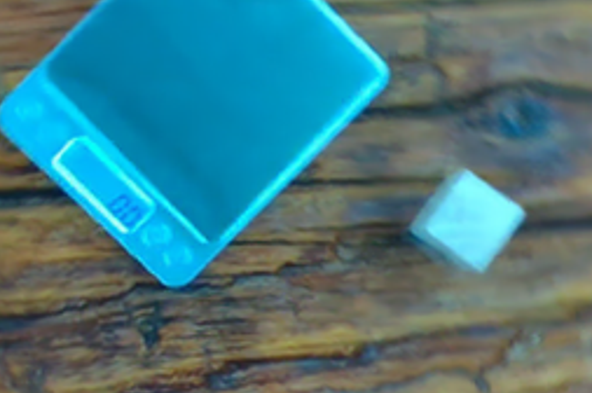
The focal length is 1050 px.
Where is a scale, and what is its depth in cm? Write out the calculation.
Position in the image: (207, 78)
Edge pixels: (102, 2), (284, 184)
Span in the image = √((284 − 102)² + (184 − 2)²) = 257 px
Physical span ≈ 10.4 cm
Depth = focal length × physical span ÷ span in the image = 1050 × 10.4 ÷ 257 = 42.5 cm
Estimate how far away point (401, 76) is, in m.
0.440
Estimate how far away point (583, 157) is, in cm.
44.1
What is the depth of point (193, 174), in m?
0.428
